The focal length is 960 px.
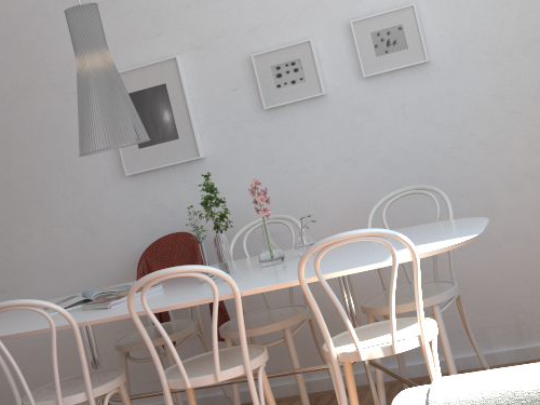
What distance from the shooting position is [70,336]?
516cm

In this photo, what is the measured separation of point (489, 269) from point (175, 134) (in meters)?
1.66

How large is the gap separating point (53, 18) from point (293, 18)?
1302 millimetres

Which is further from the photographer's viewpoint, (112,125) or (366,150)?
(366,150)

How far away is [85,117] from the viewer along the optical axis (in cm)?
390

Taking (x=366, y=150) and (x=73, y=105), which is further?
(x=73, y=105)

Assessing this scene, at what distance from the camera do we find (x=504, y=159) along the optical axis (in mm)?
4363

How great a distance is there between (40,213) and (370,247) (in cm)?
220

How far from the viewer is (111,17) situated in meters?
4.85

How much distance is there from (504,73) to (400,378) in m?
1.46

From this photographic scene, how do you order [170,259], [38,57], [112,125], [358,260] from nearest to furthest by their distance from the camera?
[358,260], [112,125], [170,259], [38,57]

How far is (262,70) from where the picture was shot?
460 cm

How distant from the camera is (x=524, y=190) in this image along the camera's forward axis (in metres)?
4.36

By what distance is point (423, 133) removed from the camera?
176 inches

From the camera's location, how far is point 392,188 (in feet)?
14.9

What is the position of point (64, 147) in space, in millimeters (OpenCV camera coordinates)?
(-1084, -291, 5028)

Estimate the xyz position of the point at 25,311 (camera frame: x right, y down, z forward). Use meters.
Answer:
(-1.09, 0.48, 4.28)

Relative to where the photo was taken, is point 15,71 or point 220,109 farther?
point 15,71

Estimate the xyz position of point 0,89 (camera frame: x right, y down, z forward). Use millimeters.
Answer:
(-1445, -608, 5100)

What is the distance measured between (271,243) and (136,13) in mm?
1642

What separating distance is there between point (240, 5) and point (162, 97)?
60 centimetres

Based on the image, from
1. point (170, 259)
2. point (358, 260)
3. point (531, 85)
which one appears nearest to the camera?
point (358, 260)

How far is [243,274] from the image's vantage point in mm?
3736
